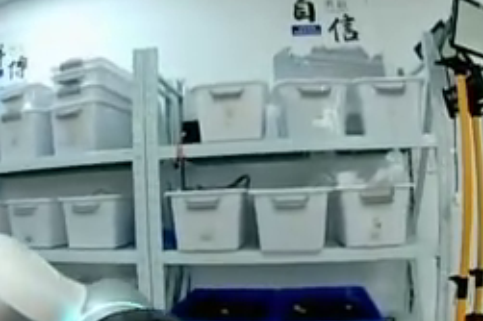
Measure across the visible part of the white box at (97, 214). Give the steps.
Physical size ≈ 22.5 cm
Edges: (97, 195), (97, 246)
Apparent size = 246 - 195 = 51 px
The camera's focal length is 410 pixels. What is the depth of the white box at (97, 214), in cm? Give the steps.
Depth = focal length · physical size / apparent size = 410 · 22.5 / 51 = 180.9 cm
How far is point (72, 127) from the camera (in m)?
1.691
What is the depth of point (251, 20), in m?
2.034
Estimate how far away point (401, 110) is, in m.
1.400
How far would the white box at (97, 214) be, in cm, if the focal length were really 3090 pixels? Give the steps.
Depth = focal length · physical size / apparent size = 3090 · 22.5 / 51 = 1363.2 cm
